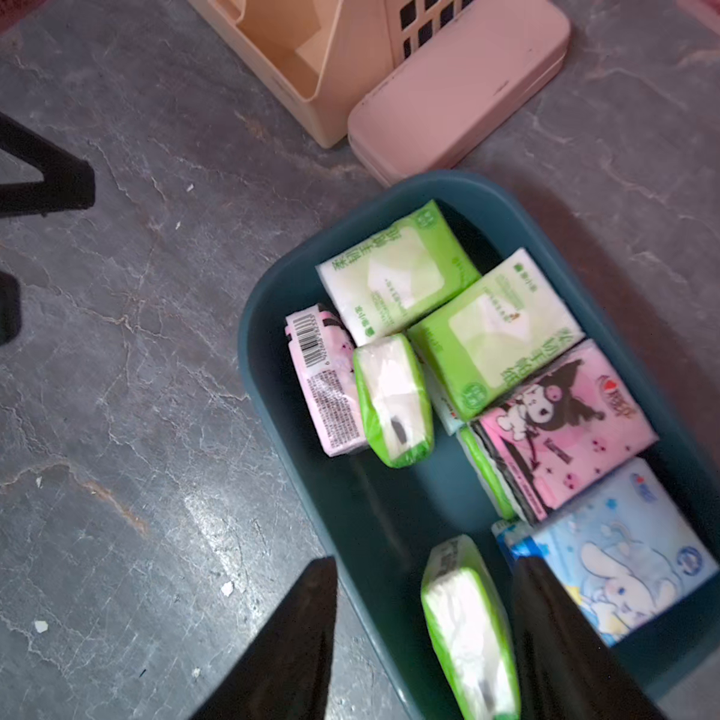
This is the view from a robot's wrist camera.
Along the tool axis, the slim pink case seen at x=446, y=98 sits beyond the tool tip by 9.7 inches.
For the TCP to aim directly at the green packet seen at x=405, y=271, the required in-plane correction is 0.4 inches left and 1.1 inches up.
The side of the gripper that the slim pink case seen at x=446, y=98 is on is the right.
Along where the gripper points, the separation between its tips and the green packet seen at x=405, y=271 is 5.7 inches.
